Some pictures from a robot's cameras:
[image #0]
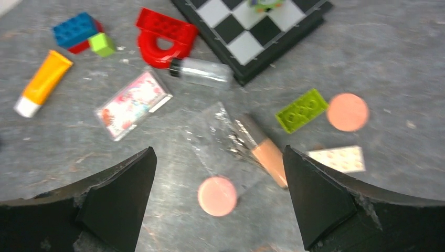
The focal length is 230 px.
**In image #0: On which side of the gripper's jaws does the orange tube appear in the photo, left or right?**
left

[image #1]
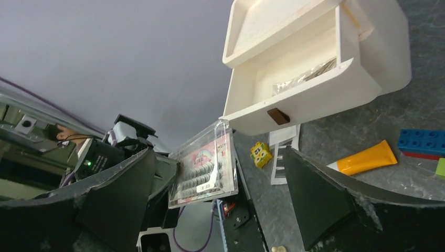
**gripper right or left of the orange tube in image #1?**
left

